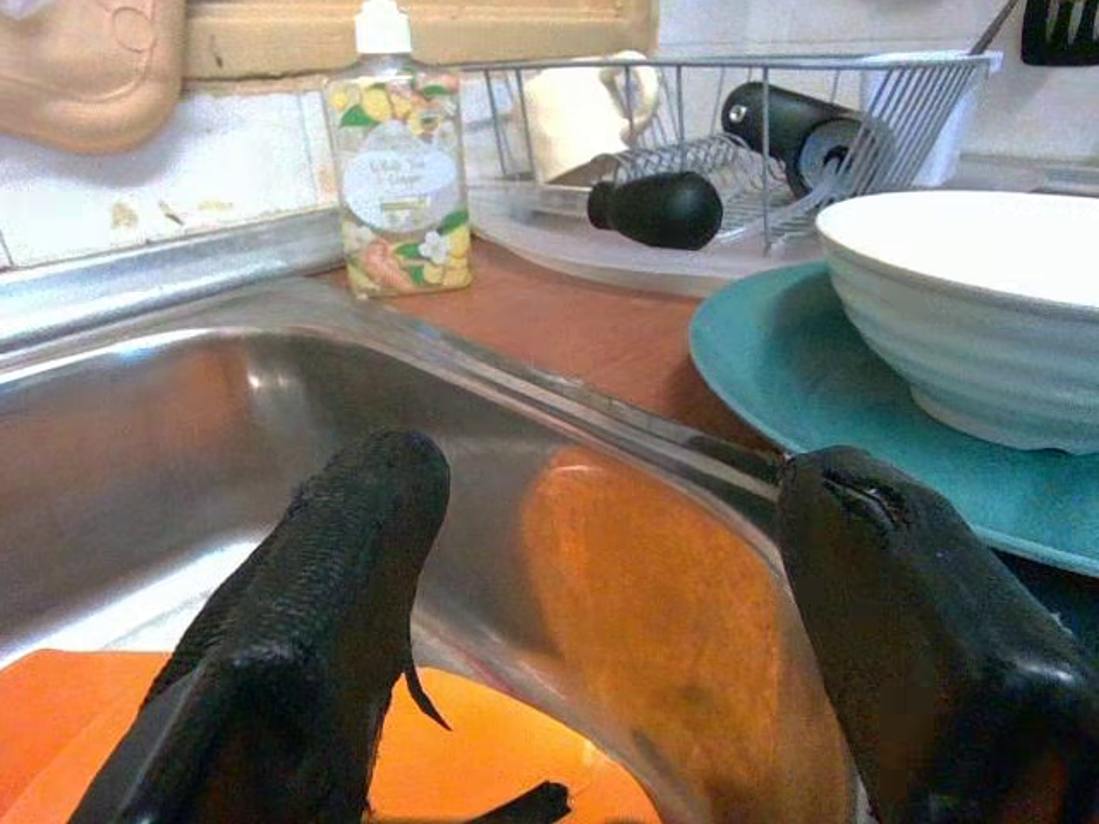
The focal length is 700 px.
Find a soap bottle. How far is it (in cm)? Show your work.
Position in the image: (390, 107)
Opposite edges: (334, 151), (459, 141)
Size in the image = √((459 - 334)² + (151 - 141)²) = 125 px
True size ≈ 6.8 cm
Distance = focal length · true size / size in the image = 700 · 6.8 / 125 = 38.1 cm
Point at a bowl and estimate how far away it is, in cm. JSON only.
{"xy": [971, 287], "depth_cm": 18.7}
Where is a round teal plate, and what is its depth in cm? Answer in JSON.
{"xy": [777, 347], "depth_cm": 27.5}
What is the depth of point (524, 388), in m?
0.298
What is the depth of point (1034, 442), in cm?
22.8
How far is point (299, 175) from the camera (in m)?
0.470
